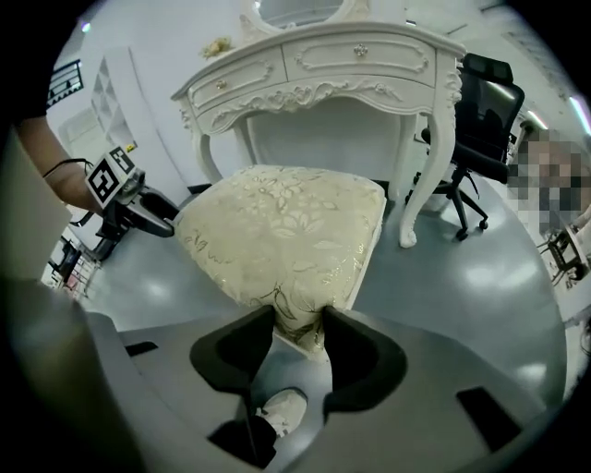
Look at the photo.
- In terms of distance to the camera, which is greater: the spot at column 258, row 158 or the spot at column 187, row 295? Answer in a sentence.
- In terms of distance to the camera, between the spot at column 258, row 158 and the spot at column 187, row 295 the larger belongs to the spot at column 258, row 158.
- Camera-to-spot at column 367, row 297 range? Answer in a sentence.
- The distance between the camera and the spot at column 367, row 297 comes out to 0.47 metres.
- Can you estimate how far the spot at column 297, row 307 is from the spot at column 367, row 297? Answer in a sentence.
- The estimated distance from the spot at column 297, row 307 to the spot at column 367, row 297 is 0.49 metres.
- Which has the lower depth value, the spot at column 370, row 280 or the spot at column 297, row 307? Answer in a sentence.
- Of the spot at column 370, row 280 and the spot at column 297, row 307, the lower depth value goes to the spot at column 297, row 307.
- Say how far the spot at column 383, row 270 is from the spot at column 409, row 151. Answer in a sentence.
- The direct distance between the spot at column 383, row 270 and the spot at column 409, row 151 works out to 0.62 metres.
